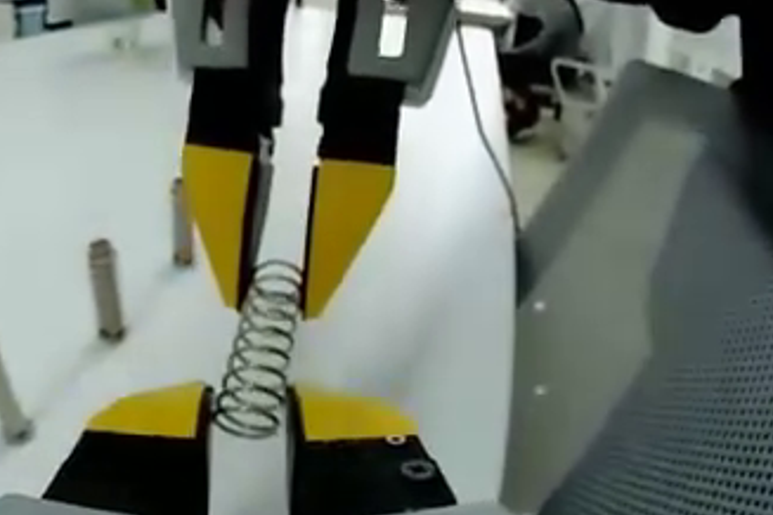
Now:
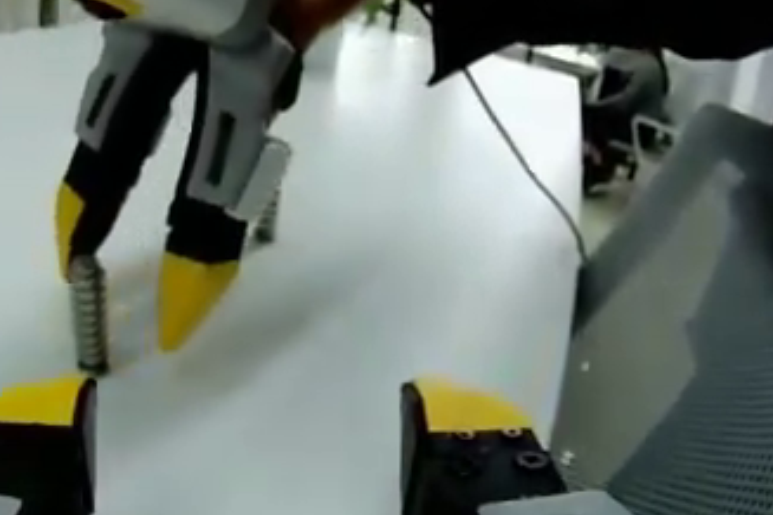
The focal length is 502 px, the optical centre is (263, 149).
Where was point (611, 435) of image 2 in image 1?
[572, 413]
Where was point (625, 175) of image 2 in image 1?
[550, 117]
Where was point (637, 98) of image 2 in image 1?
[552, 41]
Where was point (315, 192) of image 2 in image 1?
hidden
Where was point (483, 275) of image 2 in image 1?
[415, 260]
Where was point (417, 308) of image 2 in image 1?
[349, 309]
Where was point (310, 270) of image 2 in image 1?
hidden
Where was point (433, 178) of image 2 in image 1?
hidden
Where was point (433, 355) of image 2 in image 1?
[372, 358]
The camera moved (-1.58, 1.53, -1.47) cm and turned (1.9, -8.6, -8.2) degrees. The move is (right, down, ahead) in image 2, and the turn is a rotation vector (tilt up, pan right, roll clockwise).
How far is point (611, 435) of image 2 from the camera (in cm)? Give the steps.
Same point in image 1: (572, 413)
Lens distortion: too large to triangulate
Estimated depth ≈ 17.3 cm
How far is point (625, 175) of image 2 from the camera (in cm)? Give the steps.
Same point in image 1: (550, 117)
Lens distortion: too large to triangulate
Estimated depth ≈ 293.4 cm
